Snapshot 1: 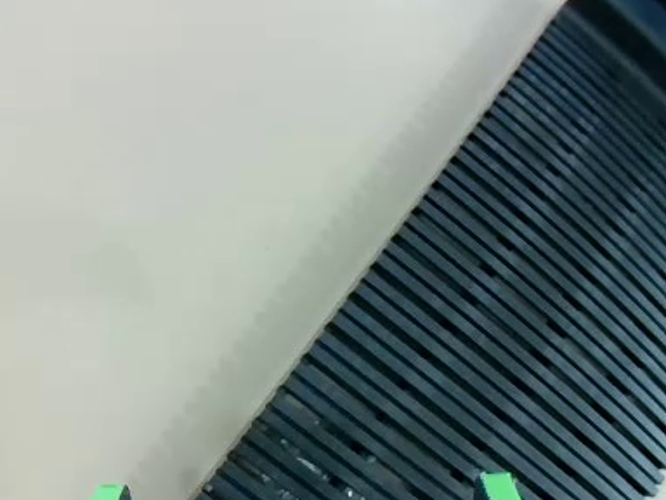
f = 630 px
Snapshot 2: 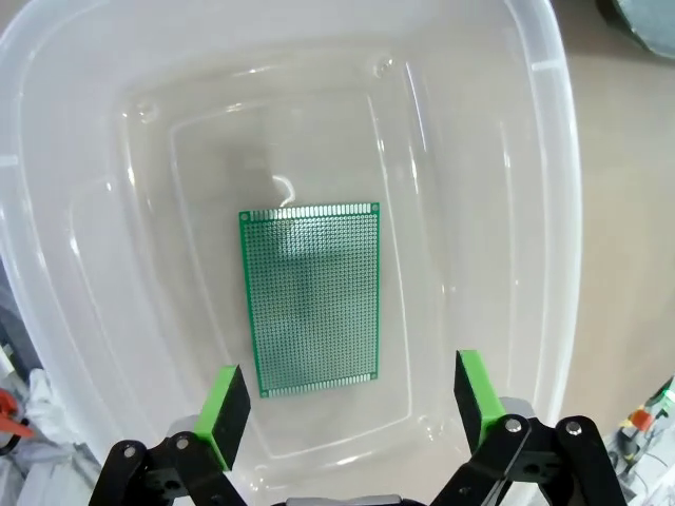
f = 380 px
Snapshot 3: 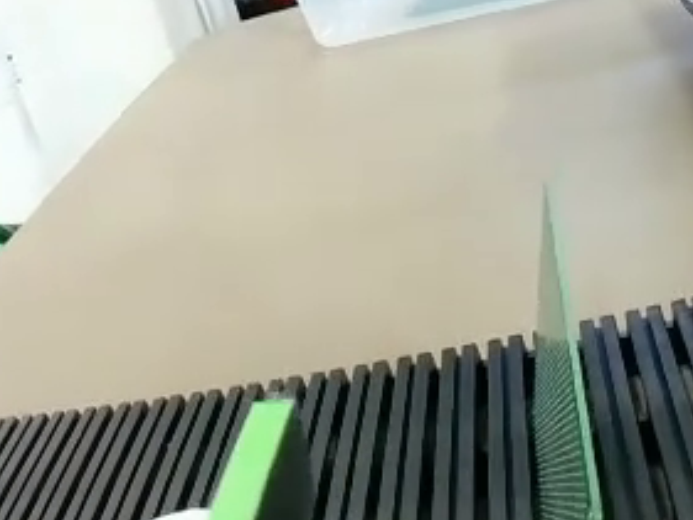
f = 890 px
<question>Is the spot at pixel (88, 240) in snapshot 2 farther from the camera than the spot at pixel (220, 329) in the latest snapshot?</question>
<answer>no</answer>
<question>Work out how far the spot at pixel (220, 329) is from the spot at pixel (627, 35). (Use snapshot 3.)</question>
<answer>37.1 centimetres</answer>
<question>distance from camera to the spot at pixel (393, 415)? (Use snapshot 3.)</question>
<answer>28.0 centimetres</answer>
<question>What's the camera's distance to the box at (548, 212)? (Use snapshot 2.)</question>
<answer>15.3 centimetres</answer>
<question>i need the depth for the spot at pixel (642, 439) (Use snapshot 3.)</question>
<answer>23.5 centimetres</answer>
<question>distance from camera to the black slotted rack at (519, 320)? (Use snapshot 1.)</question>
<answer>26.3 centimetres</answer>
